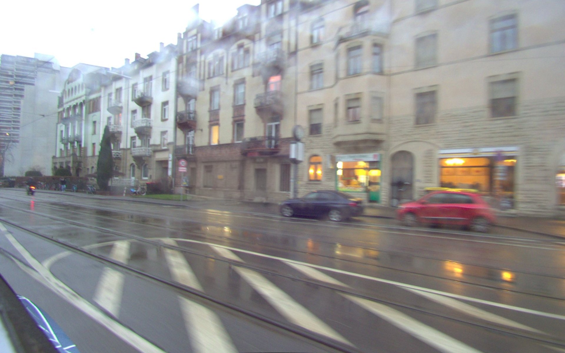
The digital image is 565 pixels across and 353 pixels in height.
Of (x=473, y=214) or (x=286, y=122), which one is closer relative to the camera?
(x=473, y=214)

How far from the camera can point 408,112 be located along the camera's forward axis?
18.4 metres

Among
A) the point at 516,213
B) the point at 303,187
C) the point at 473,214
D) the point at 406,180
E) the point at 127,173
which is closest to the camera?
the point at 473,214

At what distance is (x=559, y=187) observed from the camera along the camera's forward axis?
46.6ft

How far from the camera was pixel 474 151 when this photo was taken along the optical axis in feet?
53.4

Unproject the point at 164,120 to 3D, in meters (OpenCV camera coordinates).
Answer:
(-13.65, -6.40, 35.35)

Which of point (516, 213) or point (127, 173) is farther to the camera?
point (127, 173)

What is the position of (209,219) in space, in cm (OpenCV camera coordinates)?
(-305, 188, 1298)

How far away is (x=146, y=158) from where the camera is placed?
35546 mm

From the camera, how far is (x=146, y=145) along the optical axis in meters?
36.9

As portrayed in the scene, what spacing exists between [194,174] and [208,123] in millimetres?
5531

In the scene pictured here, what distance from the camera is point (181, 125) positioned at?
31845mm

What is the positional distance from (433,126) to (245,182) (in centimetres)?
1582

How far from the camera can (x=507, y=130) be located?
1550 centimetres

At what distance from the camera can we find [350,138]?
19.5 meters

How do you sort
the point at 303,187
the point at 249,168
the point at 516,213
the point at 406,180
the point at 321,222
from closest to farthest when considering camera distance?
the point at 321,222, the point at 516,213, the point at 406,180, the point at 303,187, the point at 249,168

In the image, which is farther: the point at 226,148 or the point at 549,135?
the point at 226,148

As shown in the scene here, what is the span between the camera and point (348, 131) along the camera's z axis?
19619 millimetres

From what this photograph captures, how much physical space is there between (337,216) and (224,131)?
1768cm

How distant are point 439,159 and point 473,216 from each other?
674cm

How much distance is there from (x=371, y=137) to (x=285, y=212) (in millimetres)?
7815

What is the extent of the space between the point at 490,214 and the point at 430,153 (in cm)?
704

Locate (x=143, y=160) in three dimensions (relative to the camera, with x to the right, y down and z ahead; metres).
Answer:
(-16.23, -1.72, 35.38)
